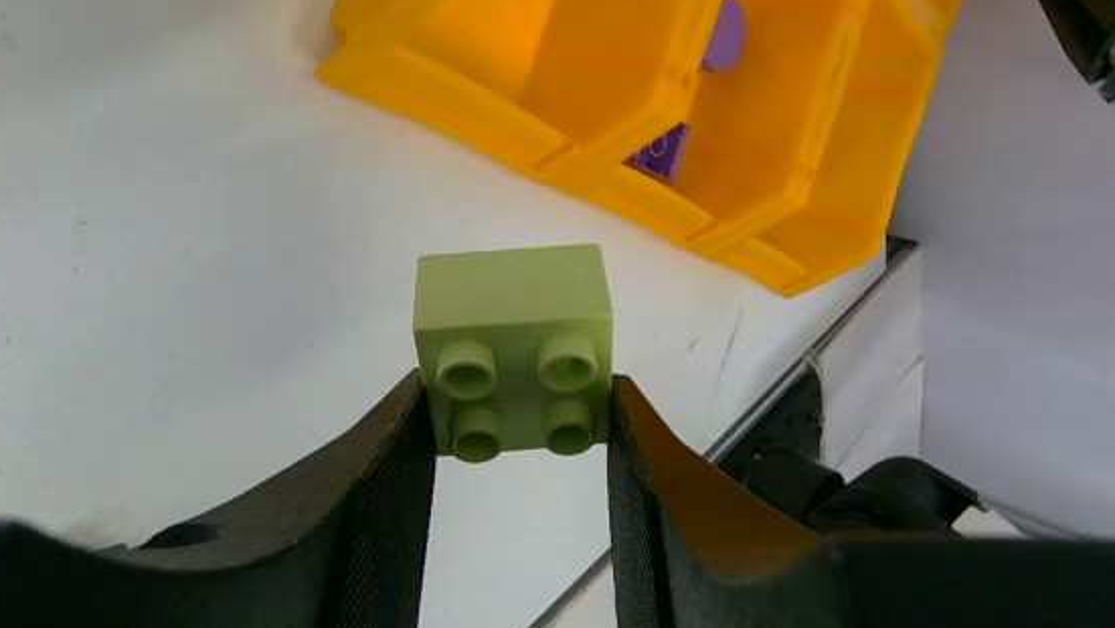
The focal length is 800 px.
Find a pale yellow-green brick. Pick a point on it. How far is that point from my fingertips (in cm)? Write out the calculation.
Where the fingertips would meet: pixel (522, 383), depth ≈ 14.9 cm
Pale yellow-green brick: pixel (515, 349), depth ≈ 12.3 cm
Forward = object depth - fingertip depth = 12.3 - 14.9 = -2.6 cm
Right of the fingertips ≈ 0.0 cm
Down from the fingertips ≈ -0.8 cm
Total distance = √(forward² + right² + down²) = √((-2.6)² + 0.0² + (-0.8)²) = 2.7 cm
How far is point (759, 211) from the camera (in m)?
0.414
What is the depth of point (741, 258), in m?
0.468
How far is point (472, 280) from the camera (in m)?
0.127
